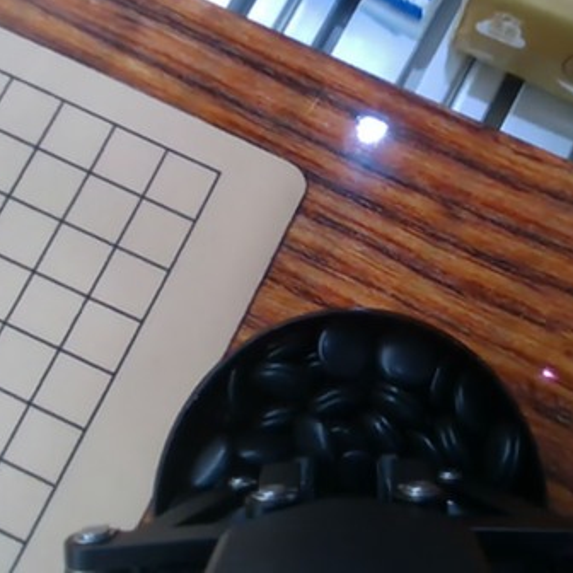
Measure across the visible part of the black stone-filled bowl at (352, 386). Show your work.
Physical span ~ 11.1 cm
Opposite edges: (181, 413), (515, 406)
Span in pixels = sqrt((515 - 181)**2 + (413 - 406)**2) = 334 px
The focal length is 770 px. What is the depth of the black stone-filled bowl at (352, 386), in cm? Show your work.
Depth = focal length * physical span / span in pixels = 770 * 11.1 / 334 = 25.6 cm
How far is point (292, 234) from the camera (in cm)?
31.4
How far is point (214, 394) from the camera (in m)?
0.256
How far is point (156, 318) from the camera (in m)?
0.304
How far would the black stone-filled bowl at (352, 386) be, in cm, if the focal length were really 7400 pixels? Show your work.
Depth = focal length * physical span / span in pixels = 7400 * 11.1 / 334 = 245.9 cm
